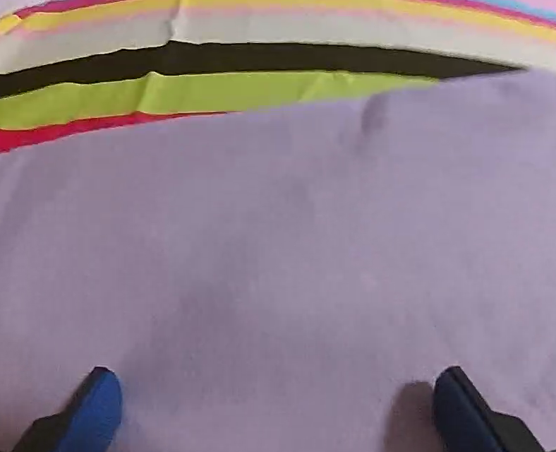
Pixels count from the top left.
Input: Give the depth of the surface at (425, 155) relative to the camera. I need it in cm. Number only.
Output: 17.8
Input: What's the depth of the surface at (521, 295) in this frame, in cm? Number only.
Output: 14.1
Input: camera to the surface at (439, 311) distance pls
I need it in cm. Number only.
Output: 13.7
